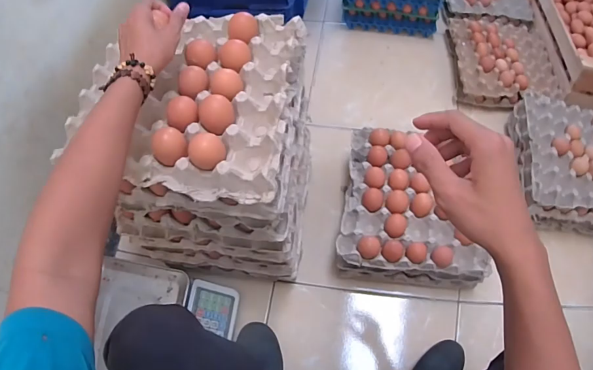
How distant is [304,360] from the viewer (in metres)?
0.764

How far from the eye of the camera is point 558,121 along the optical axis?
31.33 inches

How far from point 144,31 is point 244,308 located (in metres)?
0.592

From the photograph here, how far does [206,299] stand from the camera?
772 millimetres

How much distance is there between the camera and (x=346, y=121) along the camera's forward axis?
101.8 cm

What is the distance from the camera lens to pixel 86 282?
0.265 meters

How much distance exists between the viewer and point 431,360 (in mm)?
702

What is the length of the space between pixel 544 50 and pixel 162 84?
1073 millimetres

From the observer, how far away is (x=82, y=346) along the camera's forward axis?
22.3cm

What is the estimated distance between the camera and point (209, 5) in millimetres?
945

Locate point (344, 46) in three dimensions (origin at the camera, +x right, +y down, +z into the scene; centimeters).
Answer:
(14.3, -41.1, 114.1)

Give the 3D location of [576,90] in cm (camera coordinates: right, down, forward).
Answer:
(76.1, -25.8, 87.8)

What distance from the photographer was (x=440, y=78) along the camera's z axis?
1.065 meters

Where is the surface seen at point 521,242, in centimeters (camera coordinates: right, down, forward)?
(17.3, 4.4, 27.3)
